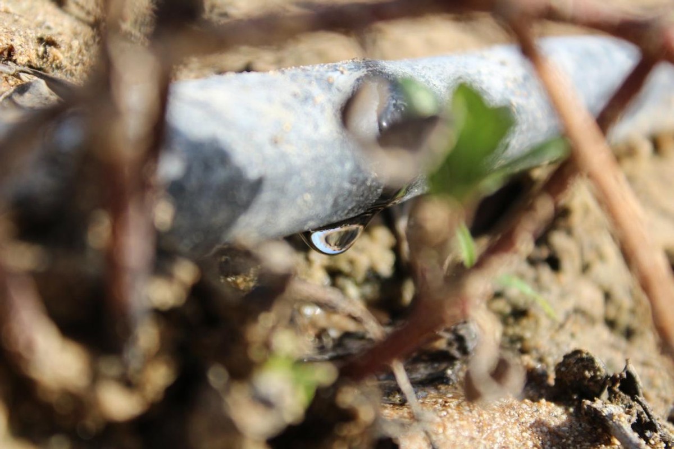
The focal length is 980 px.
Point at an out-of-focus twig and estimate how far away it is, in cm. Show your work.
Pixel: (496, 249)
Edge pixels: (364, 375), (652, 60)
Size in pixels = √((652 - 364)² + (375 - 60)²) = 427 px
Real size ≈ 4.4 cm
Distance from the camera = focal length · real size / size in pixels = 980 · 4.4 / 427 = 10.1 cm
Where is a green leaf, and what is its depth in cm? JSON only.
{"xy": [471, 145], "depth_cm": 9.3}
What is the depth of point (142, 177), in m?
0.09
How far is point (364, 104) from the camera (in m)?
0.12
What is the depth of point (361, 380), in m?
0.11
